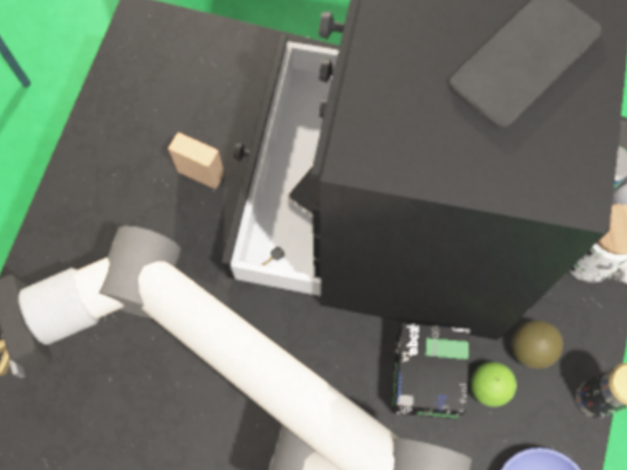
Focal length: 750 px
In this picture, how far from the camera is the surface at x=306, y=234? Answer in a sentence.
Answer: The distance between the lens and the surface at x=306, y=234 is 1.114 metres.
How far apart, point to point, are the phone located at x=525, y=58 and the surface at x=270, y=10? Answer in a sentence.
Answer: Measured point to point, the phone located at x=525, y=58 and the surface at x=270, y=10 are 1.587 metres apart.
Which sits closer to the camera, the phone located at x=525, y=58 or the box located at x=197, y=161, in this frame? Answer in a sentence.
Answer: The nearer to the camera, of the phone located at x=525, y=58 and the box located at x=197, y=161, is the phone.
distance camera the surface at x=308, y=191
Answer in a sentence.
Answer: From where the picture was taken, the surface at x=308, y=191 is about 1.129 metres away.
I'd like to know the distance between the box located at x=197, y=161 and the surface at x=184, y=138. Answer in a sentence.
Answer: Taking depth into account, the box located at x=197, y=161 and the surface at x=184, y=138 are 0.042 metres apart.
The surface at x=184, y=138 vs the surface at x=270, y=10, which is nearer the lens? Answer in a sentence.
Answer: Comparing the surface at x=184, y=138 and the surface at x=270, y=10, the smaller distance from the camera belongs to the surface at x=184, y=138.
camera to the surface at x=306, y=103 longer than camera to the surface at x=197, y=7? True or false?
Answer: False.
